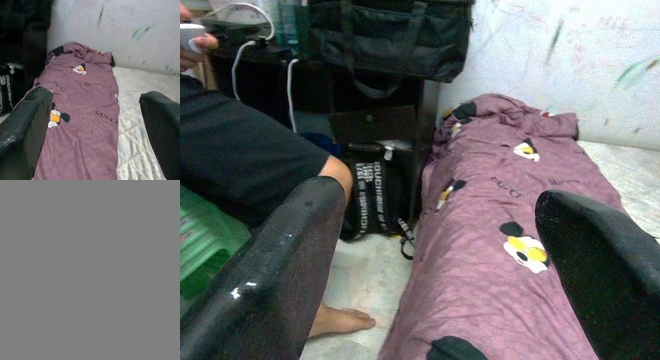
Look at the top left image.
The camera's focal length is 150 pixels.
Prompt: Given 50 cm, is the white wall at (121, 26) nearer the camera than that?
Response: No

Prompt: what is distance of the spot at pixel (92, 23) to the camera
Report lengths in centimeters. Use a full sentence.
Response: The camera is separated from the spot at pixel (92, 23) by 110.4 cm.

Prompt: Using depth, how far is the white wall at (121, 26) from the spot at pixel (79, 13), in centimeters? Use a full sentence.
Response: A string stretched from the white wall at (121, 26) to the spot at pixel (79, 13) would measure 31.4 cm.

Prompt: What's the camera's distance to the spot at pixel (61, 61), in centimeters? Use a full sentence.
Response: In camera coordinates, the spot at pixel (61, 61) has a depth of 101.8 cm.

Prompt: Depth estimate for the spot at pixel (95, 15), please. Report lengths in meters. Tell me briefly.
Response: The depth of the spot at pixel (95, 15) is 1.078 m.

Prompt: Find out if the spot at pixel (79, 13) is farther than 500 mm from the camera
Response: Yes

